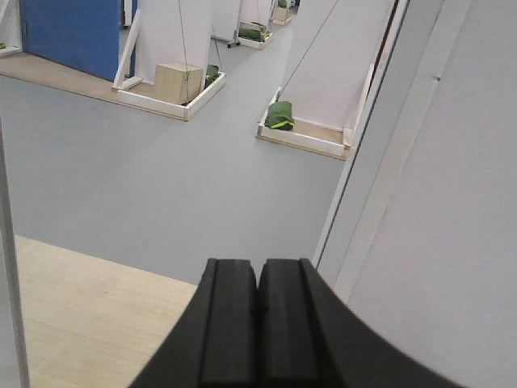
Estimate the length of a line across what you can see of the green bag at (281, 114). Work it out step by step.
Physical span ≈ 17.1 cm
Opposite edges: (268, 113), (292, 116)
Span in pixels = √((292 − 268)² + (116 − 113)²) = 24 px
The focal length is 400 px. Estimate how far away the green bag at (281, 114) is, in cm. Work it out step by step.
Depth = focal length × physical span ÷ span in pixels = 400 × 17.1 ÷ 24 = 285.0 cm
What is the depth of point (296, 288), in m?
0.10
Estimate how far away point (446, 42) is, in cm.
43.6
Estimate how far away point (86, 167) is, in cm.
203.7
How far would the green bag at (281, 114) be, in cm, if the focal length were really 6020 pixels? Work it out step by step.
Depth = focal length × physical span ÷ span in pixels = 6020 × 17.1 ÷ 24 = 4289.3 cm
